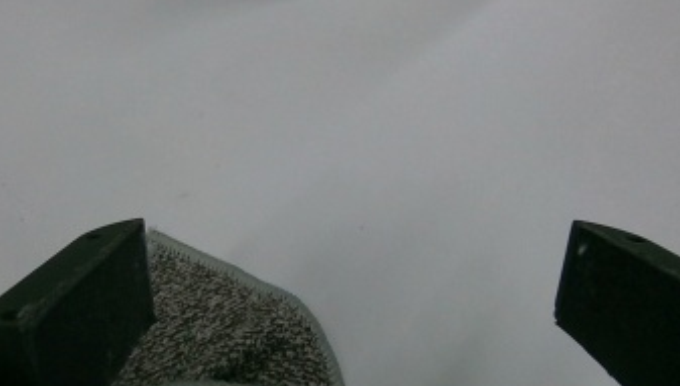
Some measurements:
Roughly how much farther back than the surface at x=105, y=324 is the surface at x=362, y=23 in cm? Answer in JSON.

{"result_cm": 20.7}

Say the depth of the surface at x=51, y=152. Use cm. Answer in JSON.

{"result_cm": 21.4}

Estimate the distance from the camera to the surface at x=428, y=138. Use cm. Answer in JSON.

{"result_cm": 22.2}

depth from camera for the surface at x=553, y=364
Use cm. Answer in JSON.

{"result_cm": 15.6}

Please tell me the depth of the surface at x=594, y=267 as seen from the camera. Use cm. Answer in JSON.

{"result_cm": 8.7}

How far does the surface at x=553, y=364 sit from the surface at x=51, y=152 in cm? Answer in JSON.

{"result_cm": 24.3}

